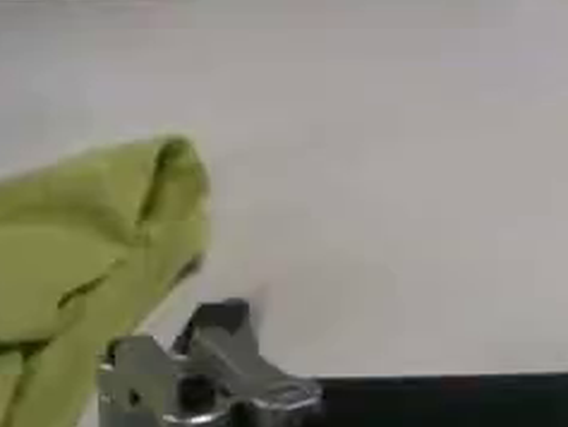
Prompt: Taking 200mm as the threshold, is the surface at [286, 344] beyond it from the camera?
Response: yes

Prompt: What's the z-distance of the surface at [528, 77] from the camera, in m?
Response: 0.447m

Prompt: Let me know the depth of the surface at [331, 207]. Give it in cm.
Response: 36.3cm

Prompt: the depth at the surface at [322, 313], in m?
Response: 0.301m

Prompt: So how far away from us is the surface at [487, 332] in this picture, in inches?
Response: 10.9in

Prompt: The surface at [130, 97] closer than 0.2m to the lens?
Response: no

